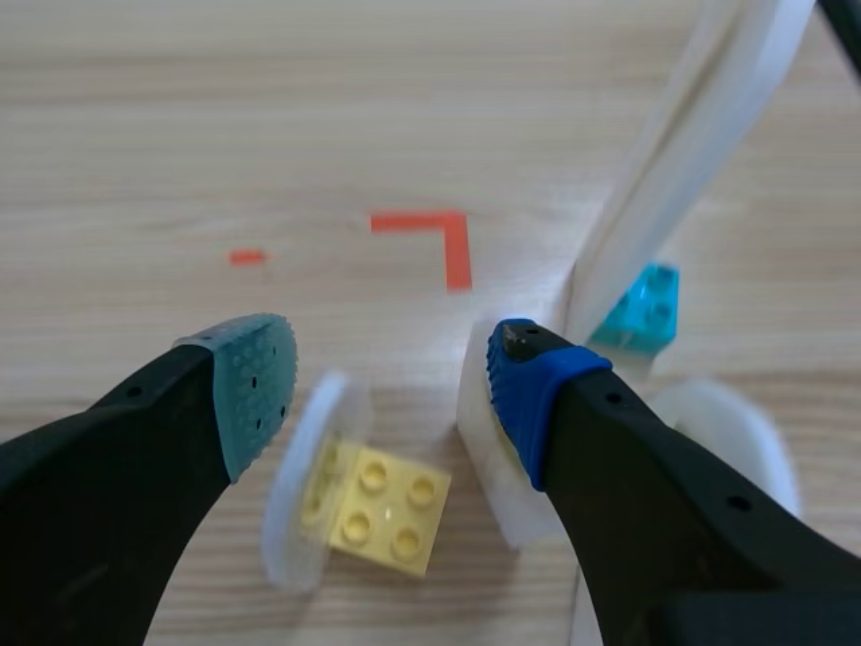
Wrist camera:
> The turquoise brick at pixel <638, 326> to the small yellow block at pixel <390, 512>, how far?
4.5 inches
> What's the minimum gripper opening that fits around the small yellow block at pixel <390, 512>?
1.3 inches
